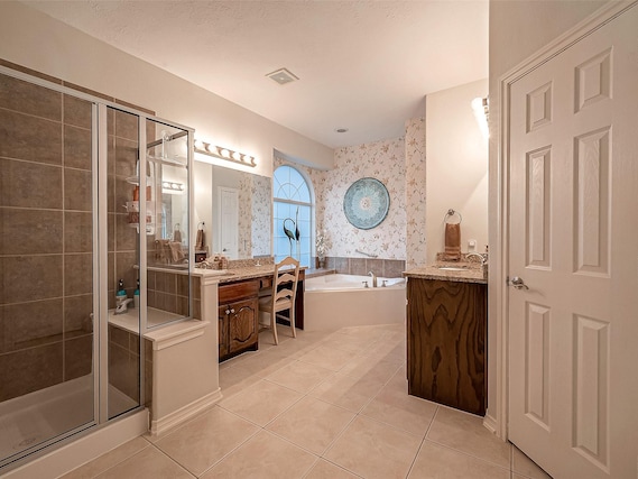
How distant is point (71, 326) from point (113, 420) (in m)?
0.84

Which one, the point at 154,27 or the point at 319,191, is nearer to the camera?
the point at 154,27

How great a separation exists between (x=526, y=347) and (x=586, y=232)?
669mm

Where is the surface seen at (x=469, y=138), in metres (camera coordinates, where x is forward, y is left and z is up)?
(2.84, -1.58, 1.06)

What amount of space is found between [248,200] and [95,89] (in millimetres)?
1720

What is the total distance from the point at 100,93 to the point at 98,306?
1667 millimetres

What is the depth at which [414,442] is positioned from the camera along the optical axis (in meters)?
1.57

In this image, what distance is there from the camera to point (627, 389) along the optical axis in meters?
1.02

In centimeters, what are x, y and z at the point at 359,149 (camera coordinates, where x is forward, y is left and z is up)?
(492, -74, 159)

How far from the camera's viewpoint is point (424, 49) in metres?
2.32

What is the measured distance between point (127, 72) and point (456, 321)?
3.27m

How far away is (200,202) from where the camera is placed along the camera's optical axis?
2.99m

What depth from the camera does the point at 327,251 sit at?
527 centimetres

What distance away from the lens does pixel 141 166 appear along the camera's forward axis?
2012 millimetres

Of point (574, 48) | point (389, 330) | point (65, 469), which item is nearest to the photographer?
point (574, 48)

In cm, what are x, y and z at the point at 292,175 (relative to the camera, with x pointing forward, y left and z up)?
(492, 45, 112)

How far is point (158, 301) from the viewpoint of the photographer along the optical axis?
2.02 metres

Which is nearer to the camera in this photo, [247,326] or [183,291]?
[183,291]

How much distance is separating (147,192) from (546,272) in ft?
8.22

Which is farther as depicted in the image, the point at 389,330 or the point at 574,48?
the point at 389,330

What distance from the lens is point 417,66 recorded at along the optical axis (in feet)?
8.39

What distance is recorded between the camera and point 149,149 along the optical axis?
205cm

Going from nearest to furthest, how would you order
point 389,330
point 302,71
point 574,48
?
point 574,48 → point 302,71 → point 389,330
